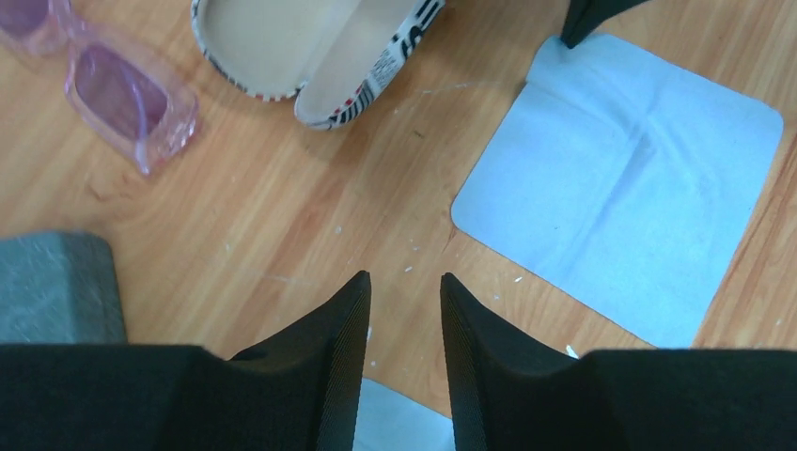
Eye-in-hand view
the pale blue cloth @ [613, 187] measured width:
13.4 centimeters.
